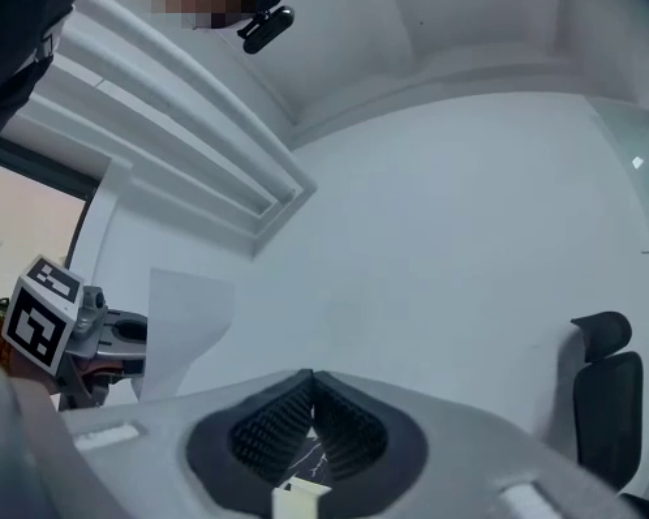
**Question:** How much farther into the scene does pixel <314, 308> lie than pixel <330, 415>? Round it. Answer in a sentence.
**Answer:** The difference in camera distance, pixel <314, 308> minus pixel <330, 415>, is 38 in.

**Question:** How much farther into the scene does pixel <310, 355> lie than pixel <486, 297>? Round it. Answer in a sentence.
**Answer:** The difference in camera distance, pixel <310, 355> minus pixel <486, 297>, is 11 in.

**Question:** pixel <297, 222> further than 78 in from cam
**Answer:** nope

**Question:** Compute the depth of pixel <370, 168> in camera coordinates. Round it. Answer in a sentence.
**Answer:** The depth at pixel <370, 168> is 45 in.

